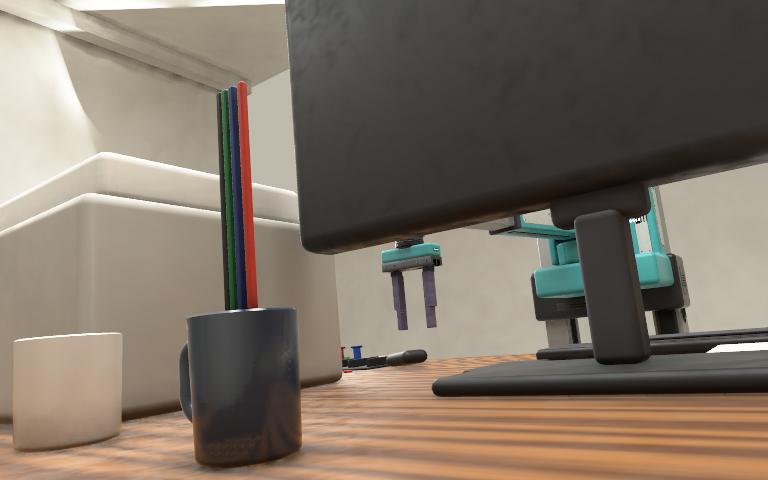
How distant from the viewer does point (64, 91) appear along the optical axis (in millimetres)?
3693

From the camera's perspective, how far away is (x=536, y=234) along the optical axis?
1555 millimetres

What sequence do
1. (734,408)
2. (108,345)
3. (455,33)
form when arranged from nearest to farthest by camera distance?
(734,408) → (108,345) → (455,33)

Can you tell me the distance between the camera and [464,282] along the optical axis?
475.7 cm

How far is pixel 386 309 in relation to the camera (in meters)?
5.222

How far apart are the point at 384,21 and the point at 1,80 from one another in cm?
359.3

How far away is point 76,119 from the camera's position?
3725mm

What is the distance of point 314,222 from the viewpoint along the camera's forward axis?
80.2cm

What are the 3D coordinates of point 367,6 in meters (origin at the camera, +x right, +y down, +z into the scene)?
(-0.023, -0.328, 0.777)

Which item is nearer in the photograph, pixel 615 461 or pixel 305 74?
pixel 615 461

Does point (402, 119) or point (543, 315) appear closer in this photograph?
point (402, 119)

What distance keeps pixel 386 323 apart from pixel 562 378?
474.0cm

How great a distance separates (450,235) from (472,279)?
443 mm

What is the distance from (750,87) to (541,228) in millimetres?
1023

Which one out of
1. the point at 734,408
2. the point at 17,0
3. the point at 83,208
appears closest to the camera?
the point at 734,408

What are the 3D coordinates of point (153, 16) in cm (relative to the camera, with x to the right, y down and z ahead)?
(-160.4, -155.5, 385.2)

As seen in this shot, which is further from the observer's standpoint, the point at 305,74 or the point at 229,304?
the point at 305,74

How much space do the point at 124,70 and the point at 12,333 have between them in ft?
12.785

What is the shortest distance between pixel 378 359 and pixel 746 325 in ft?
10.702

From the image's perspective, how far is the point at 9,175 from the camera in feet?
10.943

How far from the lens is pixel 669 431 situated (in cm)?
32.5

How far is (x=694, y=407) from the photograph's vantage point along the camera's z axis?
0.396 m

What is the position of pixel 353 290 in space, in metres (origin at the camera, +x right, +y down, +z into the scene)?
(-0.302, 0.500, 5.479)
